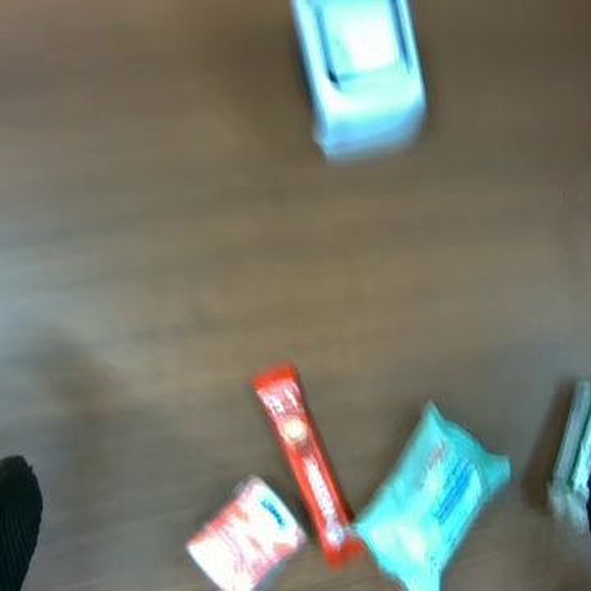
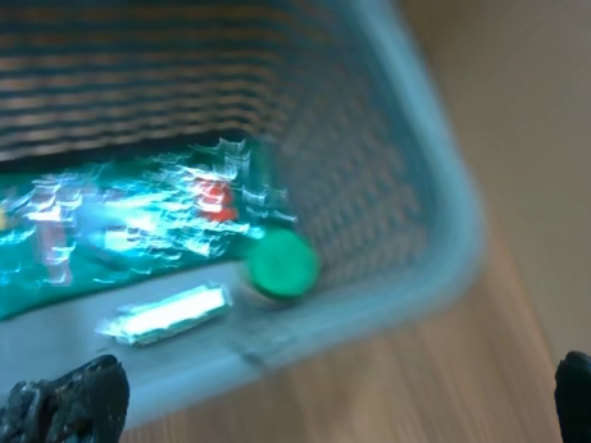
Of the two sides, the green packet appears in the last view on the left.
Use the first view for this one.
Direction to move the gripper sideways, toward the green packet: right.
